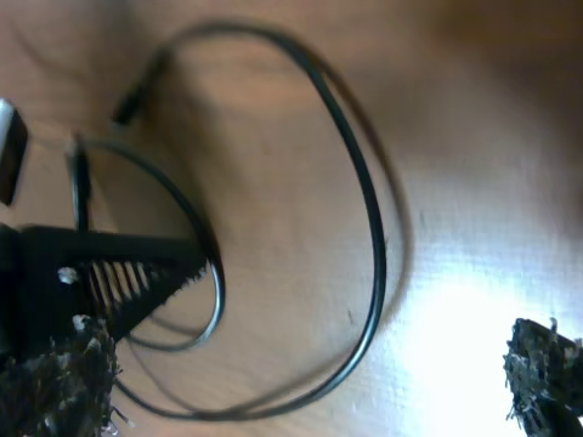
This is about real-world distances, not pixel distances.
The vector from point 337,29 to point 154,375 has a length of 25 centimeters.
Measured point to point, point 527,351 and point 222,375 are 18 centimeters apart.
Depth comparison of point 154,375 and point 337,29: the farther is point 154,375.
